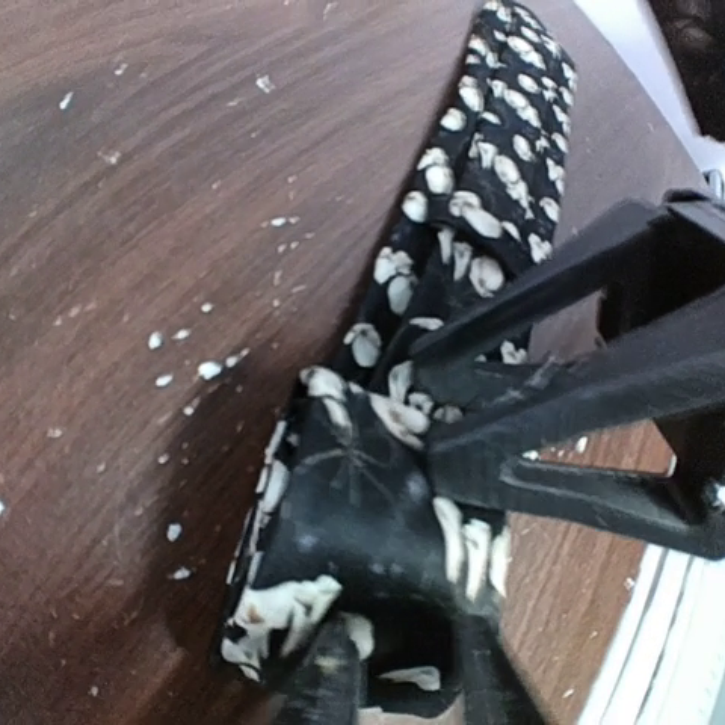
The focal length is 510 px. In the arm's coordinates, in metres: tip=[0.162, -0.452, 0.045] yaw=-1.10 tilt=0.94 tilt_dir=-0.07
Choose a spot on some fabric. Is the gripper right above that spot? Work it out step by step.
Fabric: at (351, 539)
Where the gripper would land: (408, 636)
Gap right in the image ≈ -0.016 m
Gap up in the image ≈ 0.020 m
Image right, in the arm's axes = (cos(yaw), sin(yaw)) = (cos(-1.10), sin(-1.10)) = (0.454, -0.891)
Image up, in the arm's axes = (-sin(yaw), cos(yaw)) = (0.891, 0.454)
Move = gap right · image right + gap up · image up = -0.016 · (0.454, -0.891) + 0.020 · (0.891, 0.454) = (0.011, 0.023) m
Goal = tip + move = (0.162, -0.452) + (0.011, 0.023) = (0.173, -0.429) m
Distance to move = √(0.011² + 0.023²) = 0.025 m
Lined up (within 0.02 m)? 0.025 ≥ 0.02, so no
